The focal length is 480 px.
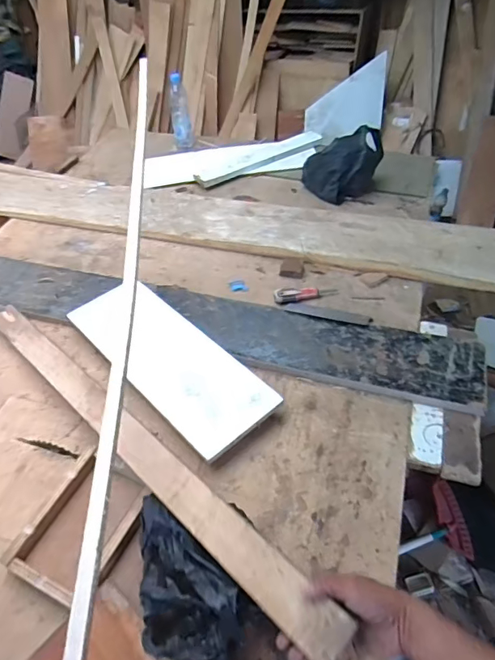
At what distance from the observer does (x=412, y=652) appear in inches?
20.02

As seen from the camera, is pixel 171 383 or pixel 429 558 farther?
pixel 429 558

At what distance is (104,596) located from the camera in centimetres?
64.6

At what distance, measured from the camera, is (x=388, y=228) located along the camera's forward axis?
47.32 inches

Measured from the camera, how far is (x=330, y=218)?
1276 mm

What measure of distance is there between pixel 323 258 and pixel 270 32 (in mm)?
1911

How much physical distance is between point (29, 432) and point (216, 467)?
0.37 meters

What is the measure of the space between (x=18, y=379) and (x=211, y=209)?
68.9 cm

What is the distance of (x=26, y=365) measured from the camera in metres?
1.02

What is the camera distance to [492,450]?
5.364 feet

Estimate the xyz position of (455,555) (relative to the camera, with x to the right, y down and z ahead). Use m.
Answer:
(0.593, 0.641, 1.364)

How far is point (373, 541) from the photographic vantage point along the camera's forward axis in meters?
0.74

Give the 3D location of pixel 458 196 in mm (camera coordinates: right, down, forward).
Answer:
(1110, -705, 2546)

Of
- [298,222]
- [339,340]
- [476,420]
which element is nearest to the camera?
[476,420]

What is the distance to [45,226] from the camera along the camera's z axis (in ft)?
4.66

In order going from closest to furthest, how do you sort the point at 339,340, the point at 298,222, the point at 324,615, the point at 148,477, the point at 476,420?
1. the point at 324,615
2. the point at 148,477
3. the point at 476,420
4. the point at 339,340
5. the point at 298,222

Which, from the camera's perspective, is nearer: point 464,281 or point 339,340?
point 339,340

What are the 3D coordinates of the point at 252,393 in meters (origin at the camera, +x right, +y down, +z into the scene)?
(0.010, 0.117, 0.886)

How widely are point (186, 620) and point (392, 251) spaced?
2.984ft

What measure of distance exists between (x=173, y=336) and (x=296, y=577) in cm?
55.7

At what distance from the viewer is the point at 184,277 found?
3.954 ft

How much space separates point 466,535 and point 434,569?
13.5 centimetres

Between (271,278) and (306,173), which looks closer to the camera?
(271,278)
